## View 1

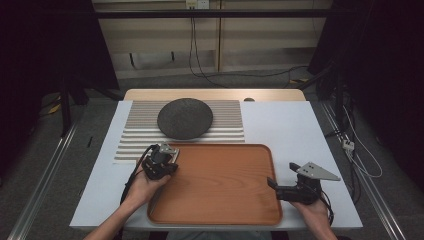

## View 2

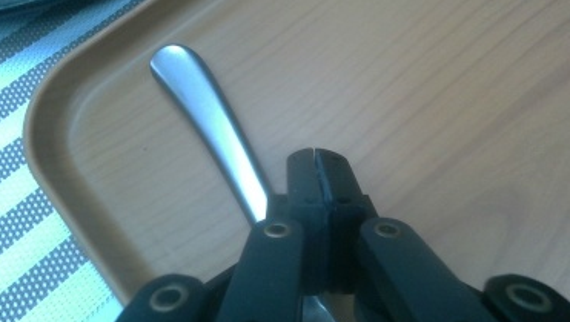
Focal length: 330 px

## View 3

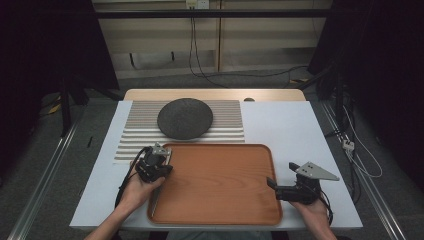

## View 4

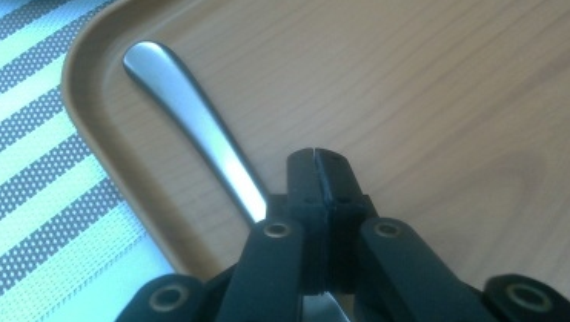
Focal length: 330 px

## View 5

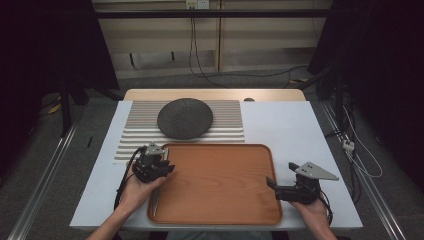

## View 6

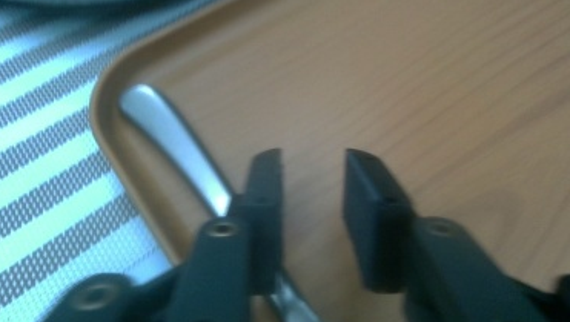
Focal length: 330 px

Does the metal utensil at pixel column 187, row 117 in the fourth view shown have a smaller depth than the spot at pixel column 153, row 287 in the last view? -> No.
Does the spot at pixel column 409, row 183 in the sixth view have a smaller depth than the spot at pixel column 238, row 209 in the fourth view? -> No.
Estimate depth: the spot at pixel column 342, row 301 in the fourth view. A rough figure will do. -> About 88 mm.
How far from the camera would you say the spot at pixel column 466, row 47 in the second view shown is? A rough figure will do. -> About 132 mm.
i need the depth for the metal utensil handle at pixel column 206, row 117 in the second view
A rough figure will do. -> About 120 mm.
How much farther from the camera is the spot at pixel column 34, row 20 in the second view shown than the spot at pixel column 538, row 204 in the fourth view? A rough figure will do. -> 25 mm.
